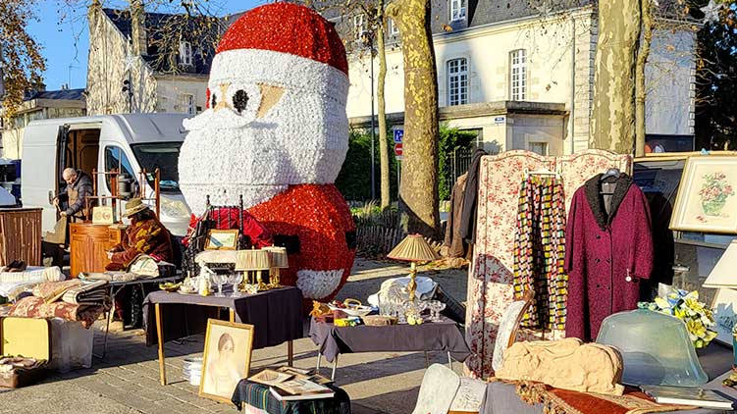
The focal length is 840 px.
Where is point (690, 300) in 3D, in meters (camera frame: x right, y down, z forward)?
(1.83, 0.53, 4.75)

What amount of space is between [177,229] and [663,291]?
927 cm

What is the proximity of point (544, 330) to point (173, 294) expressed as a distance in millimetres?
3139

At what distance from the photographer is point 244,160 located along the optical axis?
892cm

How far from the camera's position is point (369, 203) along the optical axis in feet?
60.6

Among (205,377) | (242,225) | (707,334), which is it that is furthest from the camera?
(242,225)

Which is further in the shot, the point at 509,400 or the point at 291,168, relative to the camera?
the point at 291,168

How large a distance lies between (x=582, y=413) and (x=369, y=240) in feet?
42.9

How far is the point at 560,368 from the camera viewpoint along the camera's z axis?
13.1 feet

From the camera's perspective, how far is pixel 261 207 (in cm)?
910

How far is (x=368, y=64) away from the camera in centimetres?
3663

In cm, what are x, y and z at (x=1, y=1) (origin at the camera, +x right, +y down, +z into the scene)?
(-1345, -754, 3090)

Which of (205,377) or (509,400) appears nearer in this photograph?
(509,400)

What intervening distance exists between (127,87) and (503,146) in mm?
17849

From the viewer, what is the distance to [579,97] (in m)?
28.4

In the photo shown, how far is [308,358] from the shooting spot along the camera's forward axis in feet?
27.2

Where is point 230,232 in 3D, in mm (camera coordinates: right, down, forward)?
(-1243, 225, 7539)

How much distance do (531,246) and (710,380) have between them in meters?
2.72

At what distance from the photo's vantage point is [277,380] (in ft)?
19.6

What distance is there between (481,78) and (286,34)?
24.5m

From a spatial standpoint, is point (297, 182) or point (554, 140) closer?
point (297, 182)

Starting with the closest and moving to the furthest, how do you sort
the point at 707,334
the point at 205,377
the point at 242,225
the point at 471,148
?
the point at 707,334, the point at 205,377, the point at 242,225, the point at 471,148

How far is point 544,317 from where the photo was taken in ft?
23.0
